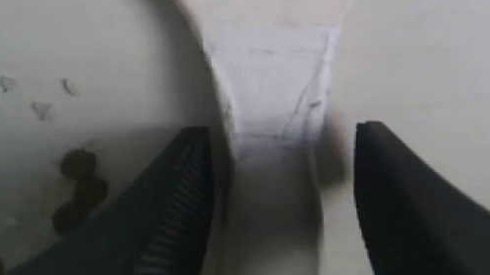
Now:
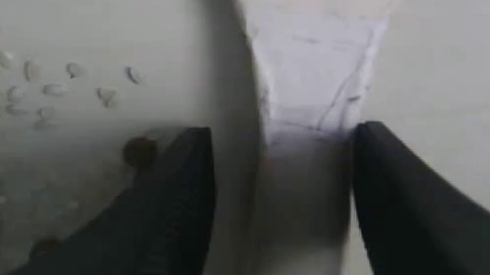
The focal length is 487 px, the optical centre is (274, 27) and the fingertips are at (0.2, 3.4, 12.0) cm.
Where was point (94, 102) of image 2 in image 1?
[29, 115]
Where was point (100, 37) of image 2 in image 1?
[33, 49]
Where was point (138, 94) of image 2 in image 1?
[76, 106]
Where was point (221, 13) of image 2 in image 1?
[172, 24]
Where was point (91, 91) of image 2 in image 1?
[26, 104]
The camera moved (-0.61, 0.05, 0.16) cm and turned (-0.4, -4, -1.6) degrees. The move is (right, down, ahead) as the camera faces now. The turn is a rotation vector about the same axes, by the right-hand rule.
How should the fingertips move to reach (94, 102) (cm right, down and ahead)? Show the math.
Same point in image 1: (29, 115)
Lens distortion: small, but the parallax is too slight for a reliable depth
Depth: about 11.2 cm
Right of the camera = (x - centre x) * depth / focal length = (94 - 274) * 11.2 / 487 = -4.1 cm
Down from the camera = (y - centre y) * depth / focal length = (102 - 27) * 11.2 / 487 = 1.7 cm
From the fingertips = (right, down, depth) - fingertips = (-4.1, 1.7, 11.2) - (0.2, 3.4, 12.0) = (-4.3, -1.7, -0.8) cm
Would the fingertips close on that exact spot? maybe
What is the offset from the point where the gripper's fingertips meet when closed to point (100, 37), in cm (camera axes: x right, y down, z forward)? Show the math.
Same point in image 1: (33, 49)
Lens distortion: small
Without the rotation = (33, 49) rotated by (0.4, 4, 1.6) degrees = (74, 39)
Shift in x = 74 - 100 = -26 px
Pixels from centre = 74 - 274 = -200 px
Depth = (focal length * move right - pixels from centre * move ahead) / shift = (487 * (-0.61) - (-200) * 0.16) / (-26) = (-297.07 - (-32)) / (-26) = -265.07 / (-26) = 10.2 cm
Right of the camera = (x - centre x) * depth / focal length = (100 - 274) * 10.2 / 487 = -3.6 cm
Down from the camera = (y - centre y) * depth / focal length = (37 - 27) * 10.2 / 487 = 0.2 cm
From the fingertips = (right, down, depth) - fingertips = (-3.6, 0.2, 10.2) - (0.2, 3.4, 12.0) = (-3.8, -3.2, -1.8) cm
Would the fingertips close on that exact spot? no
